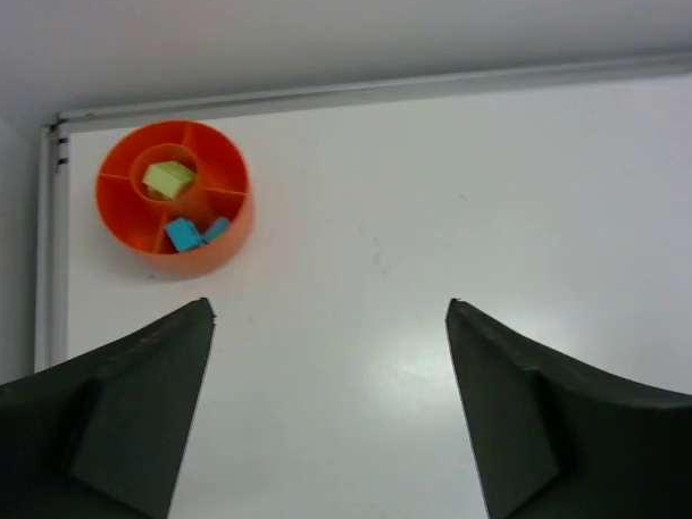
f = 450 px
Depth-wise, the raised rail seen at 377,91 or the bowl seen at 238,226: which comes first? Of the bowl seen at 238,226 and the raised rail seen at 377,91, the one nearer the lens is the bowl.
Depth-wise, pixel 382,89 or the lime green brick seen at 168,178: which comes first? Of the lime green brick seen at 168,178 and pixel 382,89, the one nearer the lens is the lime green brick seen at 168,178.
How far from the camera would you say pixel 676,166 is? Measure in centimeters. Relative to the camera, pixel 676,166 sits at a depth of 60 cm.
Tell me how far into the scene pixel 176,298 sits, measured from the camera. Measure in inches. The distance between the lens and pixel 176,298 is 19 in.
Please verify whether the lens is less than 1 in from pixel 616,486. No.
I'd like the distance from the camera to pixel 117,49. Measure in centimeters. Along the camera's viewing axis, pixel 117,49 is 50 cm out.
